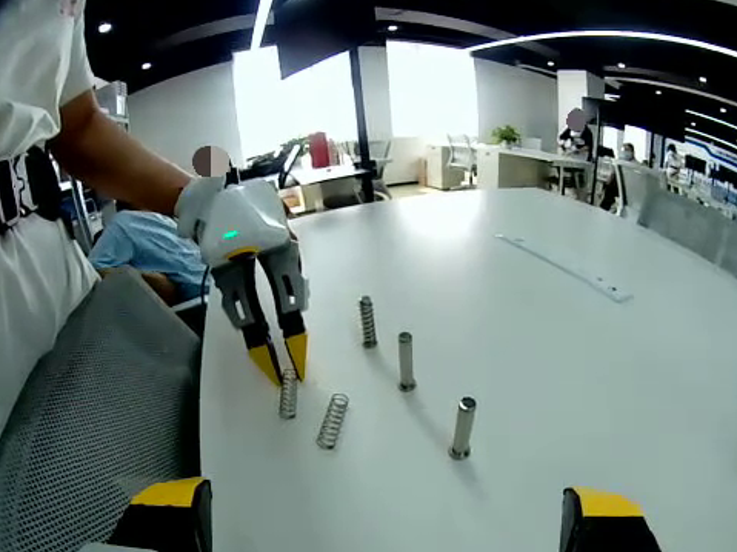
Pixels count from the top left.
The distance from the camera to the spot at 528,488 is 18 cm.
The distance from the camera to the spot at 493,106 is 469 cm.
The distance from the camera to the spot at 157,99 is 327 cm.
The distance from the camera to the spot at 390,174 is 482 cm.
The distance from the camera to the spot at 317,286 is 49 cm.
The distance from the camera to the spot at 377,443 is 23 cm.
